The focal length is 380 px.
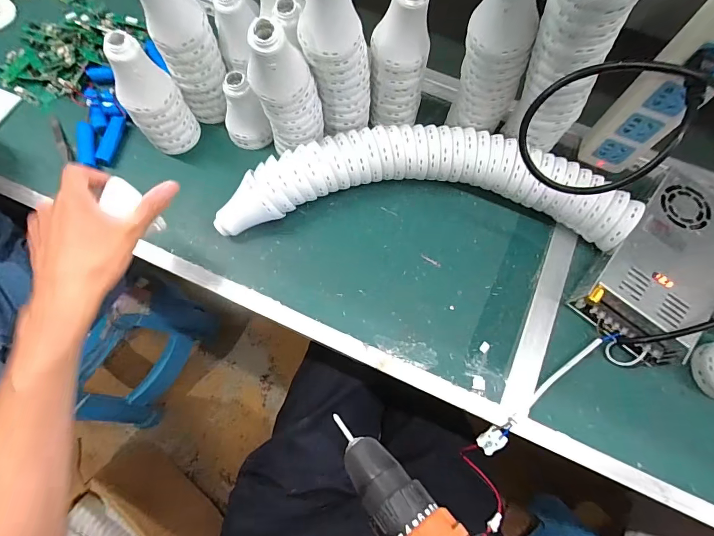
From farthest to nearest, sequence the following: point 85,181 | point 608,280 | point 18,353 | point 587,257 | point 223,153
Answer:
point 223,153
point 587,257
point 608,280
point 85,181
point 18,353

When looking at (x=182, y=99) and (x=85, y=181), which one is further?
(x=182, y=99)

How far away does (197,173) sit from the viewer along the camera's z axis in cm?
51.5

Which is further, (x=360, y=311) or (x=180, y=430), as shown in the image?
(x=180, y=430)

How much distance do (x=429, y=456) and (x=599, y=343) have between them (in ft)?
0.90

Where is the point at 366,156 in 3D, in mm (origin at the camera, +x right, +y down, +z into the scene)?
(12, -131, 445)

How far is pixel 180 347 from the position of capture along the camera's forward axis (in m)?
0.98

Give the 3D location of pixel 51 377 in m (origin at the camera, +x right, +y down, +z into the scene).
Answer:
(-0.243, 0.087, 0.302)

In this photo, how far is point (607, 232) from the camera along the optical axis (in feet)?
1.42

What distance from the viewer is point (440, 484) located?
520 mm

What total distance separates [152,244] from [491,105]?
44.1cm

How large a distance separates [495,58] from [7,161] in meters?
0.61

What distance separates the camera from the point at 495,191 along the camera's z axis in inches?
18.40

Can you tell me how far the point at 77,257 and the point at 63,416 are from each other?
0.13 m

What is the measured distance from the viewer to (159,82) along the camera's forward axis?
0.43 metres

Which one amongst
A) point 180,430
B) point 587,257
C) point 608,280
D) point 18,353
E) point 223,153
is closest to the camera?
point 18,353

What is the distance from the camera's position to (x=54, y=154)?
50.6 centimetres

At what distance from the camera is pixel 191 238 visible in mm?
478

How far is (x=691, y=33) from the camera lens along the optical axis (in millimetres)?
326

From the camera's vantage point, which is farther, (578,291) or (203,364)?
(203,364)

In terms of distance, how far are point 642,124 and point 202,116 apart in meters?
0.53

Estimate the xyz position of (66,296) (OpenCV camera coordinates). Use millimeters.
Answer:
(-239, 23, 312)

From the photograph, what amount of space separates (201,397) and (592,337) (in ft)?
3.36
